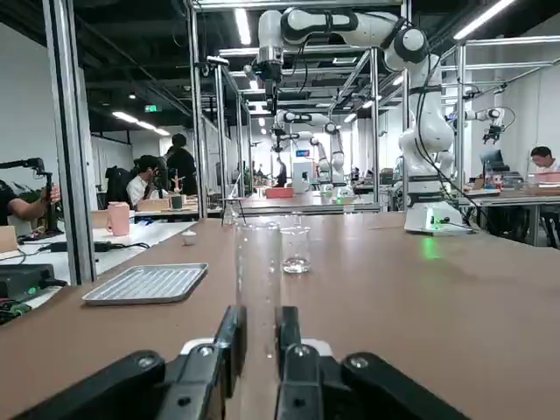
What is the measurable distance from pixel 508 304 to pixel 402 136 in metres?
0.85

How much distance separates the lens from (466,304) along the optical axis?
562mm

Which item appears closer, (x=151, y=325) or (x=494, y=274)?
(x=151, y=325)

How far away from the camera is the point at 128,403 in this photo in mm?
97

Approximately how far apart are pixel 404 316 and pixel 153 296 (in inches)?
17.90

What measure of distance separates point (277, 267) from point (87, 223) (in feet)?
2.44

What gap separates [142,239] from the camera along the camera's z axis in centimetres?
139.5

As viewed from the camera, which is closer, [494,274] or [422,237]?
[494,274]

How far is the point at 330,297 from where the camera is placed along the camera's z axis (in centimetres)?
62.1

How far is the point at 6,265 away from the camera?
75.6 centimetres

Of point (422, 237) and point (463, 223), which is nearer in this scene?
point (422, 237)

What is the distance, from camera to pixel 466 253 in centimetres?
90.0

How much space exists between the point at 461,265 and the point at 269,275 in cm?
78.7

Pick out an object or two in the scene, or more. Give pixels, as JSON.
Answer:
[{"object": "clear glass test tube", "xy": [258, 289]}]

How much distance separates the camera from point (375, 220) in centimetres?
160.7

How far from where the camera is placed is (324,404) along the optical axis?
83 millimetres

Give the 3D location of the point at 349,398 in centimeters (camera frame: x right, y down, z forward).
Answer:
(2.0, 5.3, 9.8)

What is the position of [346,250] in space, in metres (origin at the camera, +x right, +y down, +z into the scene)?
(0.189, 0.105, 0.994)
